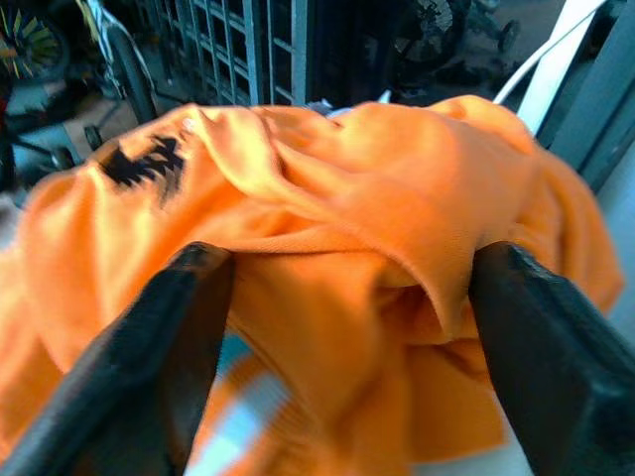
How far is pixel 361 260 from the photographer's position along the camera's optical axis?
0.302ft

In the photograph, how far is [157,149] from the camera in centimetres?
15.2

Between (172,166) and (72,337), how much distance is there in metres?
0.064

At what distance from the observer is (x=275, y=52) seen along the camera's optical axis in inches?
37.49

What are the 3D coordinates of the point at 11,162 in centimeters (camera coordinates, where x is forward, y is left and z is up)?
(108.7, 83.1, 19.5)

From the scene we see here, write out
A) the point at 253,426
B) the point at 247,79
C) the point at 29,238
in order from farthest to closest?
the point at 247,79 → the point at 29,238 → the point at 253,426

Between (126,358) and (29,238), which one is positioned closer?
(126,358)

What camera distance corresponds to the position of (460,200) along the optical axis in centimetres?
10.0

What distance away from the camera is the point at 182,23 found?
3.910 ft

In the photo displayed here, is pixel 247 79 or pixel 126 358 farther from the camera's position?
pixel 247 79

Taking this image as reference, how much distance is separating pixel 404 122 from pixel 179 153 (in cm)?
8.0

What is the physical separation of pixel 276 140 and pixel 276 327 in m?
0.063

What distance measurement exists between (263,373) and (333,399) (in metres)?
0.019

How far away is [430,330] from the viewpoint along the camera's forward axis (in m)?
0.097

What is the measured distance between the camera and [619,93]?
453 mm

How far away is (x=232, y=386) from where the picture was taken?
101 mm

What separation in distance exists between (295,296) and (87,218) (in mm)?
92

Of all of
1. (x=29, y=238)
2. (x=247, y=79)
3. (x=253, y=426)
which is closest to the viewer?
(x=253, y=426)

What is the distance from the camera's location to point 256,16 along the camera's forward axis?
93.8 cm

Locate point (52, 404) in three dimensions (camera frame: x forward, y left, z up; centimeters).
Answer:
(5.9, 3.9, -2.5)

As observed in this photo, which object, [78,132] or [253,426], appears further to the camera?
[78,132]

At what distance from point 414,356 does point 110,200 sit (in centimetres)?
11.5

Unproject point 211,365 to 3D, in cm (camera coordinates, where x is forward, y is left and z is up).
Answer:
(8.7, 2.3, -2.8)
